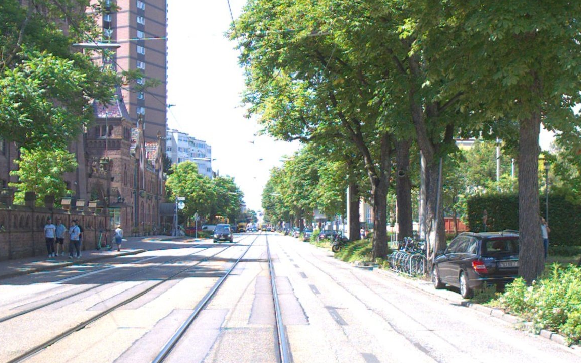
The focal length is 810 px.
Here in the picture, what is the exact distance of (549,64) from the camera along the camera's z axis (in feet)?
49.1

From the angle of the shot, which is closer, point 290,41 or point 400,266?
point 400,266

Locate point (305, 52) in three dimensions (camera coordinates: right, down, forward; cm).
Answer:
(55, -454, 3018)

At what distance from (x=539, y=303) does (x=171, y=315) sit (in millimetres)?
6007

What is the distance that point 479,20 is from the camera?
13838 millimetres

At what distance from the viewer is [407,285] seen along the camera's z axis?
72.1 feet

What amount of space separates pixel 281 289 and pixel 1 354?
35.7ft

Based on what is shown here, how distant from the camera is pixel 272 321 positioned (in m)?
12.9

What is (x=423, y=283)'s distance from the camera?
22.7 metres

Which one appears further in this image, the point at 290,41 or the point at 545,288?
the point at 290,41

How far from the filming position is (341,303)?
634 inches

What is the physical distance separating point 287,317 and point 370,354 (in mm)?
3824

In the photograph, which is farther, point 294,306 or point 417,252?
point 417,252

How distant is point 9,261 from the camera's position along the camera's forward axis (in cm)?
3388

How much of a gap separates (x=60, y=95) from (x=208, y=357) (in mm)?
28261

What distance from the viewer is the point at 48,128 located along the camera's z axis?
33874 mm

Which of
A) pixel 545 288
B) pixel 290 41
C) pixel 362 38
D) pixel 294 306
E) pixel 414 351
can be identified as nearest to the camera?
pixel 414 351

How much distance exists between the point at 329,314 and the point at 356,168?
103ft

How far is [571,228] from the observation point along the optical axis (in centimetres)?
3773

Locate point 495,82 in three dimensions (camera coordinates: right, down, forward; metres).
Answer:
(4.02, -1.85, 16.10)

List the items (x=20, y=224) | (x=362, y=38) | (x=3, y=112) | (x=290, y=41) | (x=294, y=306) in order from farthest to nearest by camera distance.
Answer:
1. (x=20, y=224)
2. (x=3, y=112)
3. (x=290, y=41)
4. (x=362, y=38)
5. (x=294, y=306)

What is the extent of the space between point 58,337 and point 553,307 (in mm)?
7142

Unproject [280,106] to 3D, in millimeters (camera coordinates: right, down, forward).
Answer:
(-468, -3401, 38981)
